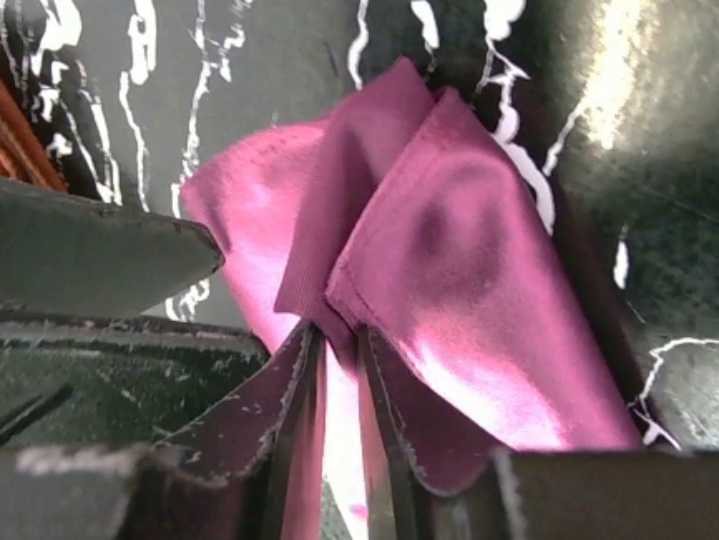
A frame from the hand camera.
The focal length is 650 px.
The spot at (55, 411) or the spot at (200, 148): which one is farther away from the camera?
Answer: spot at (200, 148)
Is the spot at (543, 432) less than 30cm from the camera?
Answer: yes
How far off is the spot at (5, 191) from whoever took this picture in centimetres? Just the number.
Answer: 14.5
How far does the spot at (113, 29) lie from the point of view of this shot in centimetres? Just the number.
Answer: 22.3
